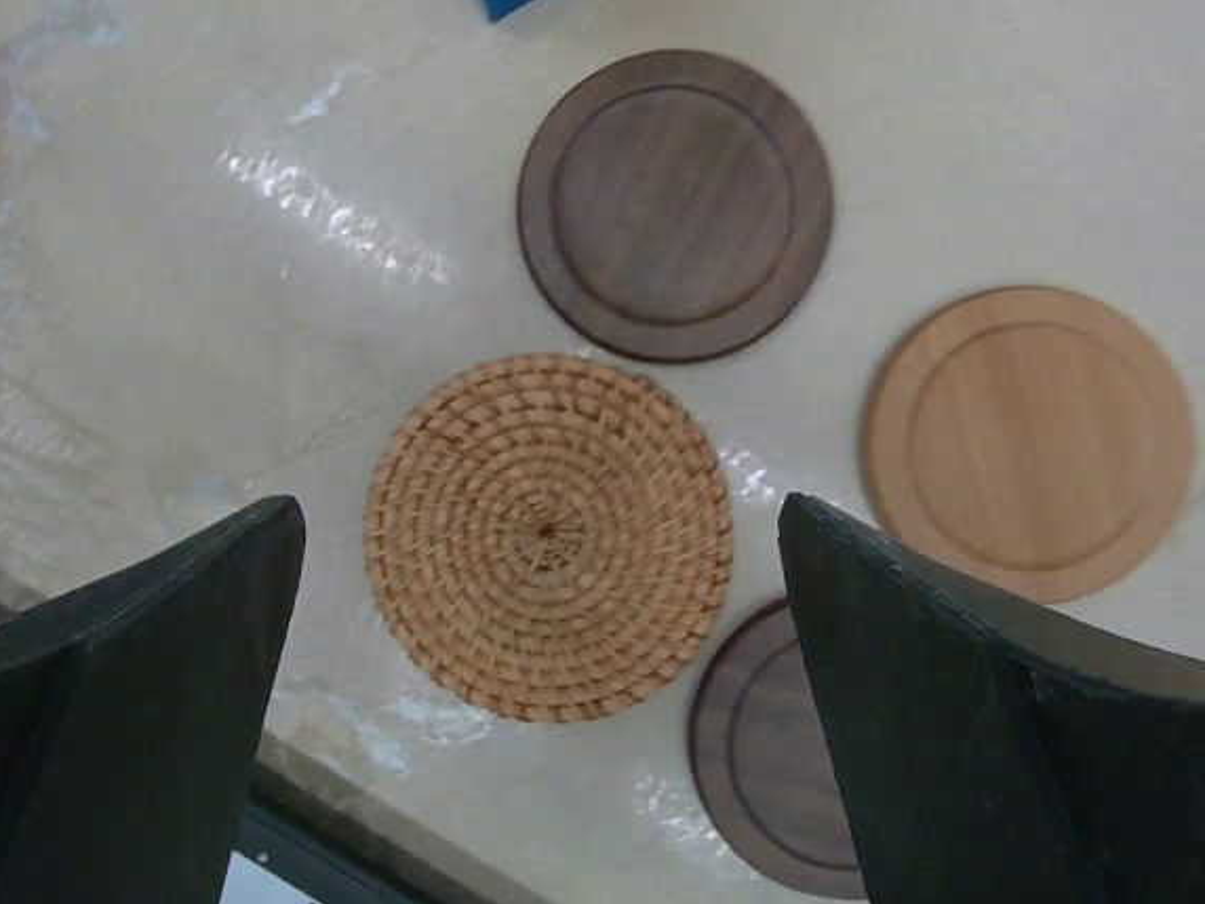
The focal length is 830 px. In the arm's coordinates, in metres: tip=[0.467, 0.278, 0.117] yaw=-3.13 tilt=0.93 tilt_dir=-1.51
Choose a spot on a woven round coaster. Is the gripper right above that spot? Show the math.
Woven round coaster: pixel (552, 517)
Spot straight below the gripper: (562, 494)
Error right in the image ≈ -0.002 m
Error up in the image ≈ -0.007 m
Image right, in the arm's axes = (cos(yaw), sin(yaw)) = (cos(-3.13), sin(-3.13)) = (-1.000, -0.012)
Image up, in the arm's axes = (-sin(yaw), cos(yaw)) = (0.012, -1.000)
Move = error right × image right + error up × image up = -0.002 × (-1.000, -0.012) + (-0.007) × (0.012, -1.000) = (0.002, 0.007) m
Target = tip + move = (0.467, 0.278) + (0.002, 0.007) = (0.469, 0.285) m
Distance to move = √(0.002² + 0.007²) = 0.007 m
Lined up (within 0.02 m)? 0.007 < 0.02, so yes
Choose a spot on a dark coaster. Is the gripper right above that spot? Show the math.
Dark coaster: pixel (673, 201)
Spot straight below the gripper: (562, 494)
Error right in the image ≈ 0.032 m
Error up in the image ≈ 0.084 m
Image right, in the arm's axes = (cos(yaw), sin(yaw)) = (cos(-3.13), sin(-3.13)) = (-1.000, -0.012)
Image up, in the arm's axes = (-sin(yaw), cos(yaw)) = (0.012, -1.000)
Move = error right × image right + error up × image up = 0.032 × (-1.000, -0.012) + 0.084 × (0.012, -1.000) = (-0.031, -0.084) m
Target = tip + move = (0.467, 0.278) + (-0.031, -0.084) = (0.436, 0.194) m
Distance to move = √((-0.031)² + (-0.084)²) = 0.090 m
Lined up (within 0.02 m)? 0.090 ≥ 0.02, so no
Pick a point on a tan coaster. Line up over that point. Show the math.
Tan coaster: pixel (1029, 443)
Spot straight below the gripper: (562, 494)
Error right in the image ≈ 0.133 m
Error up in the image ≈ 0.014 m
Image right, in the arm's axes = (cos(yaw), sin(yaw)) = (cos(-3.13), sin(-3.13)) = (-1.000, -0.012)
Image up, in the arm's axes = (-sin(yaw), cos(yaw)) = (0.012, -1.000)
Move = error right × image right + error up × image up = 0.133 × (-1.000, -0.012) + 0.014 × (0.012, -1.000) = (-0.133, -0.016) m
Target = tip + move = (0.467, 0.278) + (-0.133, -0.016) = (0.334, 0.262) m
Distance to move = √((-0.133)² + (-0.016)²) = 0.134 m
Lined up before moving (within 0.02 m)? 0.134 ≥ 0.02, so no
